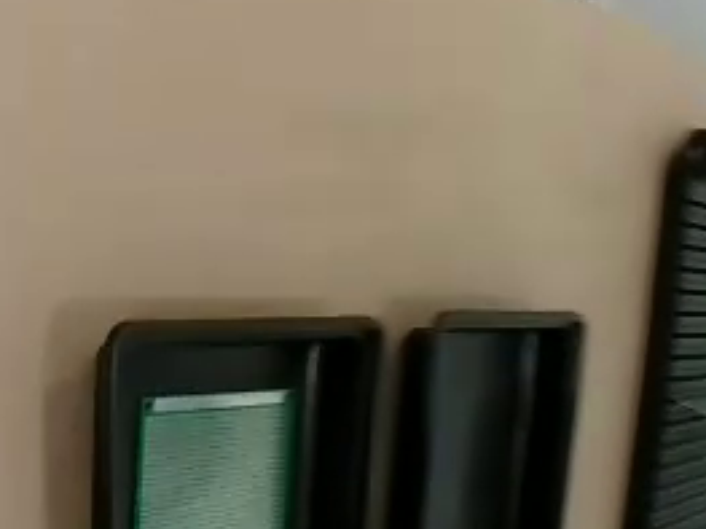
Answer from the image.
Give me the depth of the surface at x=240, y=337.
The camera is 35.3 centimetres from the surface at x=240, y=337.

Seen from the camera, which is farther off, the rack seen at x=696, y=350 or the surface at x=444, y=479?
It would be the rack seen at x=696, y=350.

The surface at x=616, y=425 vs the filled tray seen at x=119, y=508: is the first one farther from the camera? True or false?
true

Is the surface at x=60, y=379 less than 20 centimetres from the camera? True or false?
false

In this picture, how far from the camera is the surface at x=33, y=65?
Its depth is about 31.4 centimetres.

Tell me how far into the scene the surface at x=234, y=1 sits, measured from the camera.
Somewhere near 37.5 centimetres.

